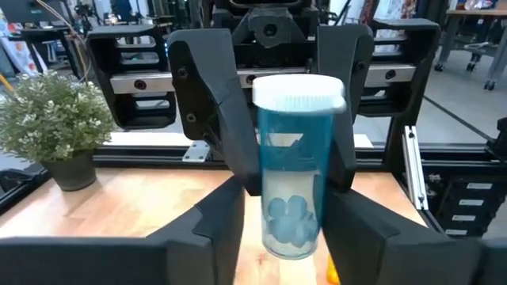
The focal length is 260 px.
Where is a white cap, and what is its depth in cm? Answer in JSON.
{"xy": [291, 93], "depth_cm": 7.1}
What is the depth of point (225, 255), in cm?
7.2
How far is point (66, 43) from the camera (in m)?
3.76
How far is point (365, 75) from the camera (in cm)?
13.3
